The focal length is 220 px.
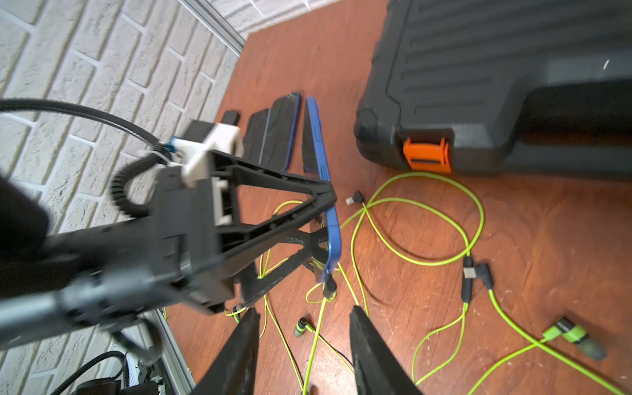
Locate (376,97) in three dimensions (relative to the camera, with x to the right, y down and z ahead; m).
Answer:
(0.069, -0.086, 0.214)

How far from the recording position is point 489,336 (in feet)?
0.586

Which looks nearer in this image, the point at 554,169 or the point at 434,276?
the point at 554,169

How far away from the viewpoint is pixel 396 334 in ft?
0.712

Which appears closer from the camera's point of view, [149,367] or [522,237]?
[522,237]

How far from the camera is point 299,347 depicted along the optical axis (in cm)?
27.4

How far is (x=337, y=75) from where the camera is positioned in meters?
0.368

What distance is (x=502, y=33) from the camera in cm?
16.2

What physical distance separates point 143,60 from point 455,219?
0.705m

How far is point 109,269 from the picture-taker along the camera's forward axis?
11.8 cm

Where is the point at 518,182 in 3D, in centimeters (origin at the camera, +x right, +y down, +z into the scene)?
(18.6, -0.9, 19.3)

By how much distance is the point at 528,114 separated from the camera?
6.46 inches

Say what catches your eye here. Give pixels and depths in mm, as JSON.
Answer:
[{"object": "case", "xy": [479, 86], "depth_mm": 163}]

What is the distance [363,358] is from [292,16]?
617 millimetres

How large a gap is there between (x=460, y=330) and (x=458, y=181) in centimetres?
12.6

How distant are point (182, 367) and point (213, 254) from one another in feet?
1.442

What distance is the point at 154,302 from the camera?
11.6cm

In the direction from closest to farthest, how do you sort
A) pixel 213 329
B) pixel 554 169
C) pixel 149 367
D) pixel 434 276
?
1. pixel 554 169
2. pixel 434 276
3. pixel 213 329
4. pixel 149 367
